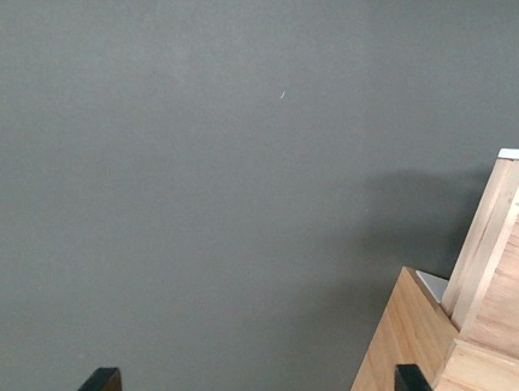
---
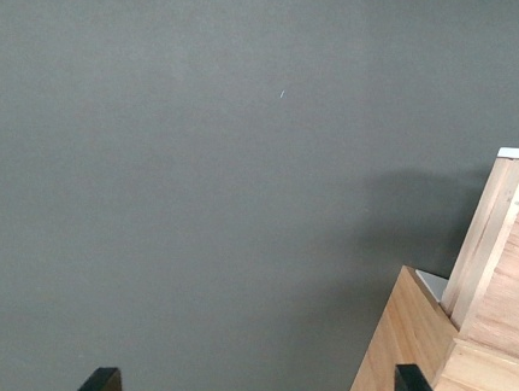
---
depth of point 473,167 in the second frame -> 54.1 cm
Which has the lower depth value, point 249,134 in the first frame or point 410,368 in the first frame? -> point 410,368 in the first frame
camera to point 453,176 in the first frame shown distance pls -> 54.6 cm
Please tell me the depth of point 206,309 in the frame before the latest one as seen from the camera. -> 60.7 cm
